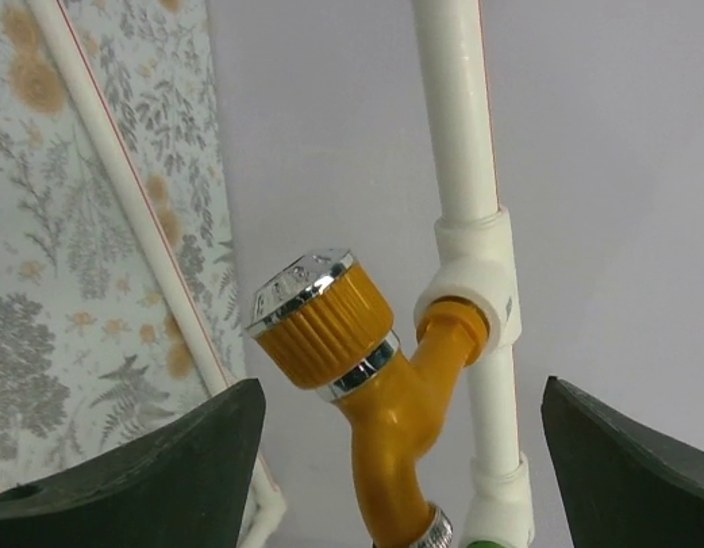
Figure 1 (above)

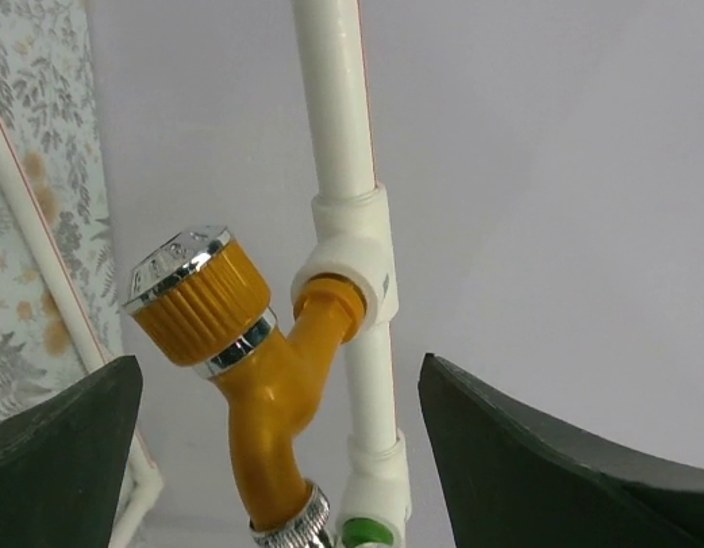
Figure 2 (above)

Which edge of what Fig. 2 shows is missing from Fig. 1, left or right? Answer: Right.
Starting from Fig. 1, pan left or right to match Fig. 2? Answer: Right.
